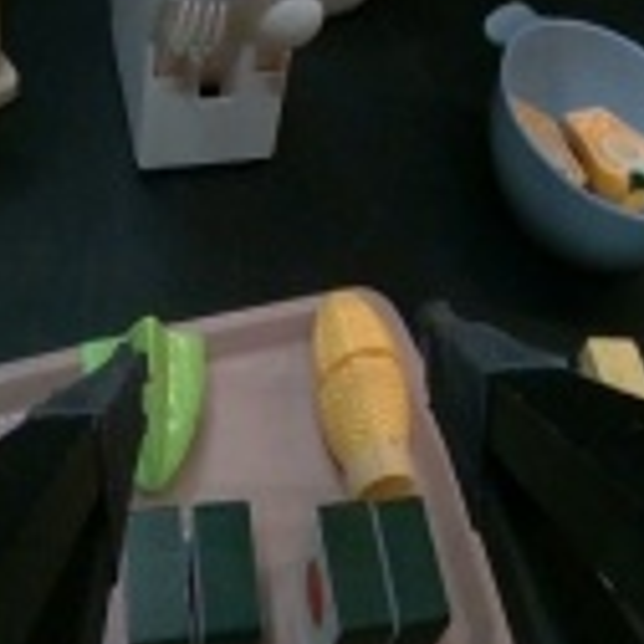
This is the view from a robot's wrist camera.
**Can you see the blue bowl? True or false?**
True.

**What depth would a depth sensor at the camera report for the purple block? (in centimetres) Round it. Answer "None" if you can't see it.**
None

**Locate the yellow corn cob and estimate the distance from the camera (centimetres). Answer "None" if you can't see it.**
x=370, y=396, 32 cm

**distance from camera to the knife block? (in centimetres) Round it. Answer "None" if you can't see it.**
Depth: 35 cm.

